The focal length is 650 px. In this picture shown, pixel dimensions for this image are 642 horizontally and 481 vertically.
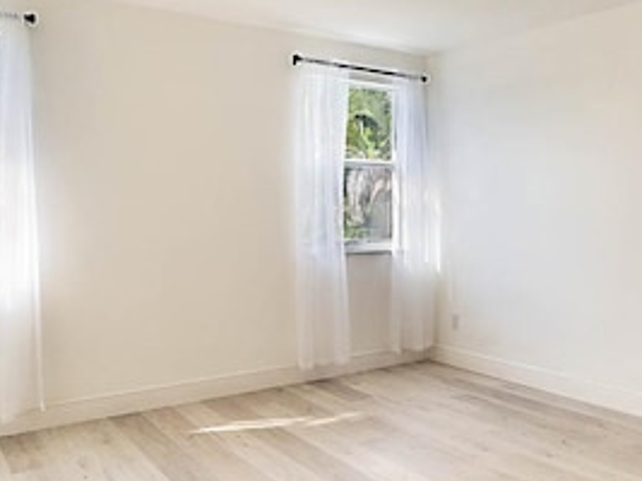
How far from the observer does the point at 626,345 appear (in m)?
3.71

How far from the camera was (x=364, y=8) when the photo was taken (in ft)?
13.0

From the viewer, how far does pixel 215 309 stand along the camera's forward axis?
444 centimetres

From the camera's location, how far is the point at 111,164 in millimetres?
4097

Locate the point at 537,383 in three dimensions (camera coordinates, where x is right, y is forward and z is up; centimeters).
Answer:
(150, 431, -98)

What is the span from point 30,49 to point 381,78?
2.27 m

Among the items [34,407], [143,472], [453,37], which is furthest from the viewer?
[453,37]

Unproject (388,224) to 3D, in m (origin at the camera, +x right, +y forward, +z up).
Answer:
(0.56, 5.10, 0.13)

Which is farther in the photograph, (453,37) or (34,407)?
(453,37)

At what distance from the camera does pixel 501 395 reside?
165 inches

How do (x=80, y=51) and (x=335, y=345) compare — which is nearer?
(x=80, y=51)

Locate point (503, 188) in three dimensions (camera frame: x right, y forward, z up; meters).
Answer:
(1.34, 4.53, 0.37)

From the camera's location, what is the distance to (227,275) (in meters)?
4.47

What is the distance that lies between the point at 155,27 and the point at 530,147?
8.29 feet

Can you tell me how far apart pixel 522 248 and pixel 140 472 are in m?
2.70

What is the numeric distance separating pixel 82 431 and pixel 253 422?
0.91m

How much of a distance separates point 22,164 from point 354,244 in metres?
2.23

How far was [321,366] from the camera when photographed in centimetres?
480

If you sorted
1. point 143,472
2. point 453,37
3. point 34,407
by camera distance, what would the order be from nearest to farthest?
point 143,472 < point 34,407 < point 453,37

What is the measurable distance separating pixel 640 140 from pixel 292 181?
232cm

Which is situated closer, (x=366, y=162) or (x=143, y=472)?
(x=143, y=472)

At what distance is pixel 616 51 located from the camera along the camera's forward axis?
367cm

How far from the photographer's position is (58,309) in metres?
3.99
